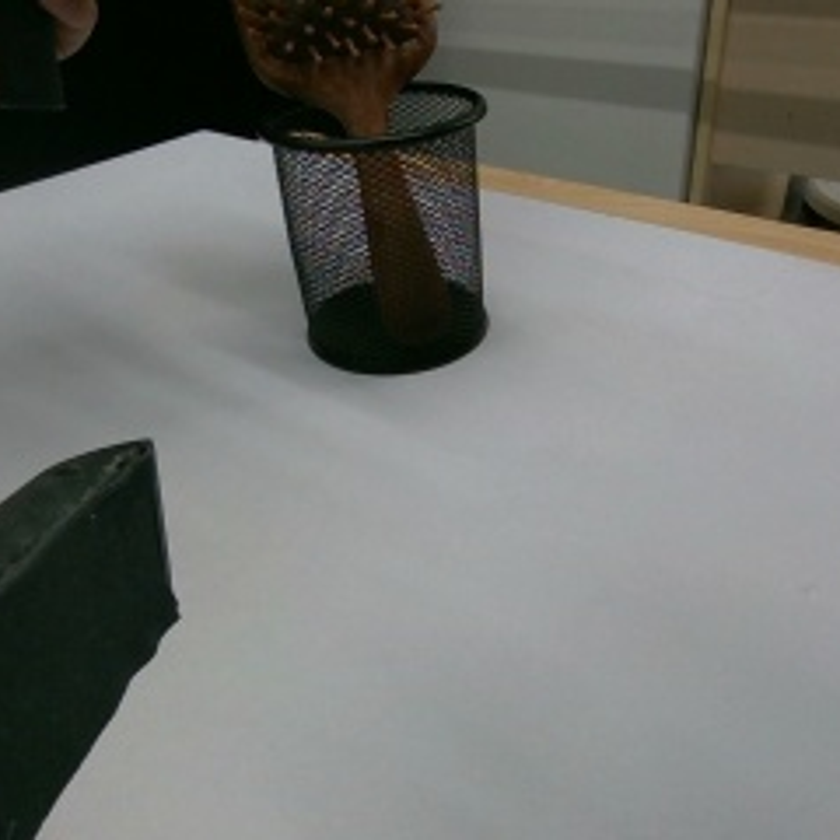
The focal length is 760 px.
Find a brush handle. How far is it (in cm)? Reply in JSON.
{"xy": [411, 295], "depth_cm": 30.8}
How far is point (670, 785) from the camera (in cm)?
17.4
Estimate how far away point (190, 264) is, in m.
0.434
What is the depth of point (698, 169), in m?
1.458
